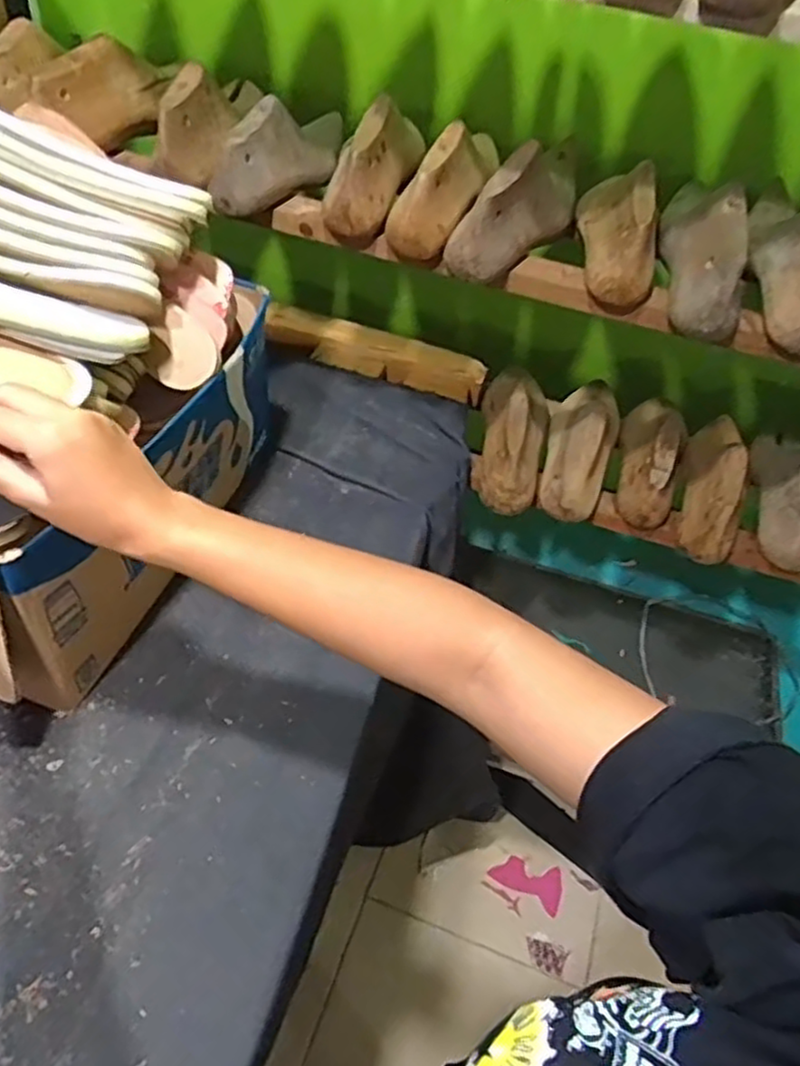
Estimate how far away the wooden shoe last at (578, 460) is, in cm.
83.2
